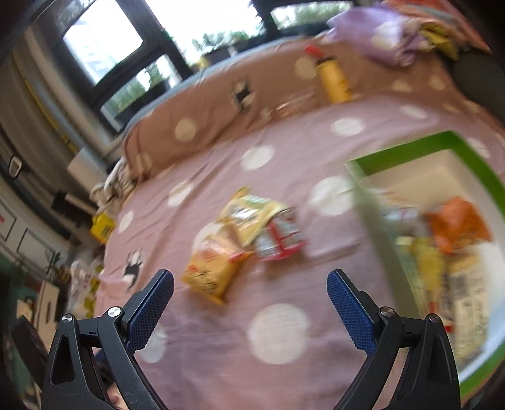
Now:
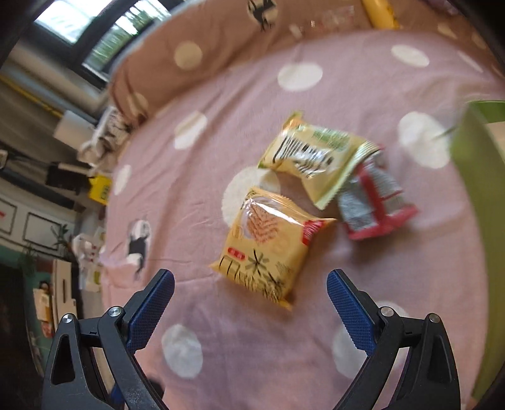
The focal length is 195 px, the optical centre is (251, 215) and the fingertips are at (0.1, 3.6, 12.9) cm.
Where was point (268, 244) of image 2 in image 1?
[211, 263]
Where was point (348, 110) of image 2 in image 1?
[281, 182]
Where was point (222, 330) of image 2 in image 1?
[181, 323]
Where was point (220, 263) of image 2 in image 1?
[183, 275]
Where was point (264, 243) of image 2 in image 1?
[209, 262]
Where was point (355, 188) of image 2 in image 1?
[266, 233]
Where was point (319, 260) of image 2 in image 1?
[244, 277]
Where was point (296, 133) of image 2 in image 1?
[237, 201]
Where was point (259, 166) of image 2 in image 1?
[217, 221]
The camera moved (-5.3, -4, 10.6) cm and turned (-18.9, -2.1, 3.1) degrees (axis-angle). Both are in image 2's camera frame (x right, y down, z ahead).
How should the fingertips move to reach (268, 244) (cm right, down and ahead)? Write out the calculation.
In image 1: (211, 263)
Lens distortion: small
Corrected for the turn = (211, 263) rotated by (18.9, 2.1, -3.1) degrees = (220, 199)
Disparity in x = 220 - 268 = -48 px
Pixels from centre = 220 - 251 = -31 px
Depth = (focal length * move right - pixels from centre * move ahead) / disparity = (195 * (-5.3) - (-31) * 10.6) / (-48) = (-1033.5 - (-328.6)) / (-48) = -704.9 / (-48) = 14.7 cm
Right of the camera = (x - centre x) * depth / focal length = (268 - 251) * 14.7 / 195 = 1.3 cm
Down from the camera = (y - centre y) * depth / focal length = (244 - 215) * 14.7 / 195 = 2.2 cm
Offset = (right, down, depth) - fingertips = (1.3, 2.2, 14.7) - (0.1, 3.6, 12.9) = (1.2, -1.4, 1.8) cm
Between the fingers? no
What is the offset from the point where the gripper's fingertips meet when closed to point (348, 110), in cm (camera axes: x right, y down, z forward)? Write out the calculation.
In image 1: (281, 182)
Lens distortion: too large to triangulate
Estimated depth ≈ 17.2 cm
Right of the camera ≈ 10.7 cm
Down from the camera ≈ -11.6 cm
Offset = (right, down, depth) - fingertips = (10.7, -11.6, 17.2) - (0.1, 3.6, 12.9) = (10.6, -15.2, 4.3) cm
Between the fingers? no
